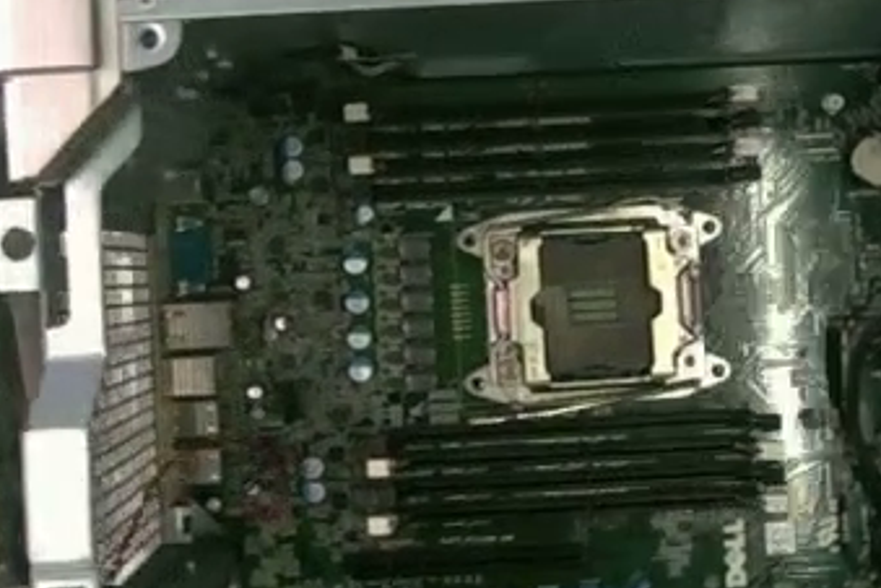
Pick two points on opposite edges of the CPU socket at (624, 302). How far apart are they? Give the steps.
Actual span: about 8.2 cm
Endpoints: (489, 312), (699, 297)
Apparent span = sqrt((699 - 489)^2 + (312 - 297)^2) = 211 px
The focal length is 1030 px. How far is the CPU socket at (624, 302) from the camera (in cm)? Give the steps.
Depth = focal length * actual span / apparent span = 1030 * 8.2 / 211 = 40.0 cm
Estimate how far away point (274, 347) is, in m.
0.40
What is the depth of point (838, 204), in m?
0.40
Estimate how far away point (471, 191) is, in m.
0.40
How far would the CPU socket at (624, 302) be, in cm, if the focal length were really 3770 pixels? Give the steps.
Depth = focal length * actual span / apparent span = 3770 * 8.2 / 211 = 146.5 cm
